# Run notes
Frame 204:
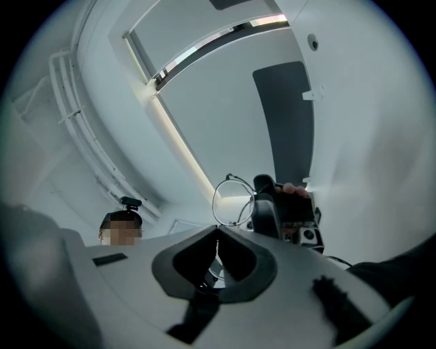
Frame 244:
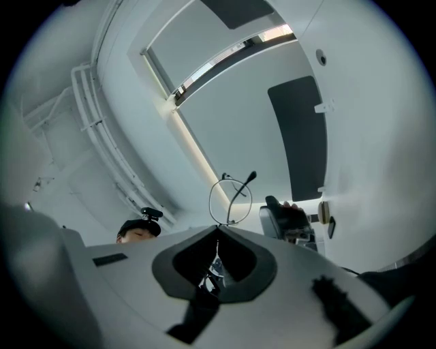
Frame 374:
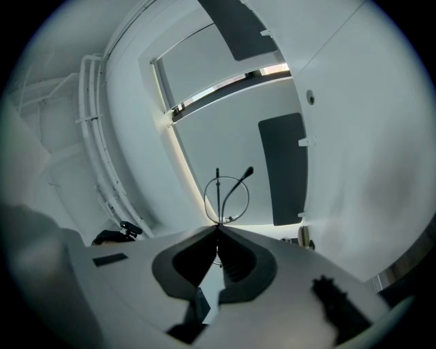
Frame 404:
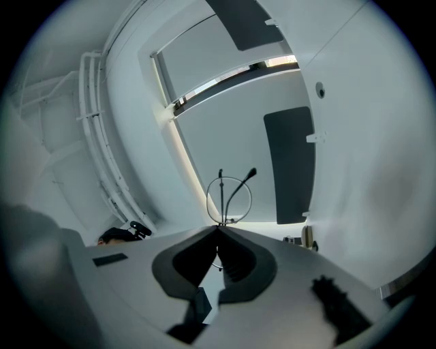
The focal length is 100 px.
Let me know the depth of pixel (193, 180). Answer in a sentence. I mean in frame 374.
Looking through the camera, pixel (193, 180) is about 103.0cm away.
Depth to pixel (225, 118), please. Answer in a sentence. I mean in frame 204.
Judging by eye, pixel (225, 118) is 65.7cm from the camera.
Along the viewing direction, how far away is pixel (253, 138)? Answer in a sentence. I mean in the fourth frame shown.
In camera coordinates, pixel (253, 138) has a depth of 66.5cm.
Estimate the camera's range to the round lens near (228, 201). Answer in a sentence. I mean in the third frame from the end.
The estimated depth of the round lens near (228, 201) from the camera is 126.5cm.
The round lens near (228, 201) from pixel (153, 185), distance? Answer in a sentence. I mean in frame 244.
The distance of the round lens near (228, 201) from pixel (153, 185) is about 129.9cm.
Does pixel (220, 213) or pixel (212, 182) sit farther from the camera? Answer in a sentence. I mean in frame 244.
Comparing pixel (220, 213) with pixel (212, 182), the object at greater depth is pixel (220, 213).
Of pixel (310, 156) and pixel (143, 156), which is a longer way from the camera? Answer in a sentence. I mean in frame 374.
Looking at pixel (310, 156) and pixel (143, 156), the one further back is pixel (143, 156).
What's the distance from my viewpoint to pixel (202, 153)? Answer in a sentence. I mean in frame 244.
Looking through the camera, pixel (202, 153) is about 98.0cm away.
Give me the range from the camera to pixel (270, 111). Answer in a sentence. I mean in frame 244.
Seen from the camera, pixel (270, 111) lies at a depth of 55.1cm.
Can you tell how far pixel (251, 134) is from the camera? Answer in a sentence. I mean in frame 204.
Relative to the camera, pixel (251, 134) sits at a depth of 67.2cm.
